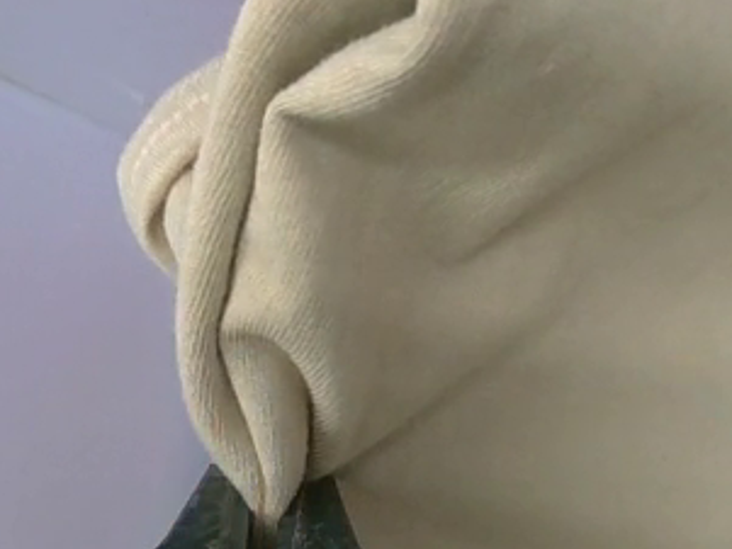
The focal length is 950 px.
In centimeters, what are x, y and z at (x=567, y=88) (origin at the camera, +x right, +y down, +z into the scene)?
(2.7, -2.4, 13.2)

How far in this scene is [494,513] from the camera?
159 millimetres

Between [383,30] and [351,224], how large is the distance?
23 millimetres

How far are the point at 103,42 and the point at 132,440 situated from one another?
206 mm

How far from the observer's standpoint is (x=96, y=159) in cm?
49.9

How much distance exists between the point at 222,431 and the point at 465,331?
48mm

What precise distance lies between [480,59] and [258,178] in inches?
1.19

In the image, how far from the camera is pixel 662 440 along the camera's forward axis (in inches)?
6.93

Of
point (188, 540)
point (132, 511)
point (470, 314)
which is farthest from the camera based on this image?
point (132, 511)

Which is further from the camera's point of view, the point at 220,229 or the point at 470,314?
the point at 470,314

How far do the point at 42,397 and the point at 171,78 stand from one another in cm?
16.6

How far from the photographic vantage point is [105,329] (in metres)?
0.493

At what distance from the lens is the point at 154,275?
522 millimetres

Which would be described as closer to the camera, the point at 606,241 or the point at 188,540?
the point at 188,540

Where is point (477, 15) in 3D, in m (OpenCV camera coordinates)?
(0.012, -0.029, 0.110)

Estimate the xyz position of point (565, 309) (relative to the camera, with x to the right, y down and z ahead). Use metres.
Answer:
(0.033, 0.006, 0.161)

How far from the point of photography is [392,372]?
0.136m

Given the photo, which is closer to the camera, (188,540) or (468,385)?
(188,540)

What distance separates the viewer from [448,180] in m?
0.130

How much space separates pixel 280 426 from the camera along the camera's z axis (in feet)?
0.372

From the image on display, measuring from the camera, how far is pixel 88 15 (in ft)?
1.316

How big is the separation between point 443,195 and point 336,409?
1.31 inches

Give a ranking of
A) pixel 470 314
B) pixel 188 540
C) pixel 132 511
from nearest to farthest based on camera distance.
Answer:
pixel 188 540, pixel 470 314, pixel 132 511
